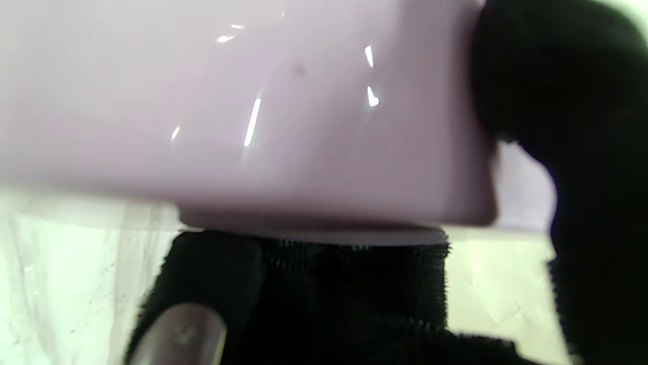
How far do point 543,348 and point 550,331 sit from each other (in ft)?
0.113

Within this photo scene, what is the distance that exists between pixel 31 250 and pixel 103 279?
12.7 centimetres

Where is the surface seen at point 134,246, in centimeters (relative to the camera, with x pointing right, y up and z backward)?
(-23.2, -7.8, -34.0)

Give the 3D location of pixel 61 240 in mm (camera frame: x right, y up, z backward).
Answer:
(-211, -46, -221)

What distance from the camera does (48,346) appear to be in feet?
0.866

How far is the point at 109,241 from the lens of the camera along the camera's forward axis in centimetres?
28.4

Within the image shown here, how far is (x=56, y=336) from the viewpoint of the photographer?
27.0 centimetres

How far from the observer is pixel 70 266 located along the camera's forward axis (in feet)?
0.802

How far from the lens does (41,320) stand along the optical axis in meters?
0.239

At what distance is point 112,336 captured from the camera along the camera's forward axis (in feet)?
1.308

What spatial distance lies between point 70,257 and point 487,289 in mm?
626

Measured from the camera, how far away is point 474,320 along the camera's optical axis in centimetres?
51.9

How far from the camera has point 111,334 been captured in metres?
0.388

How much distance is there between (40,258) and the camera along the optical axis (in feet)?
0.681

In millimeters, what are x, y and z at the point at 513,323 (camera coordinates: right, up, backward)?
(362, -267, -521)
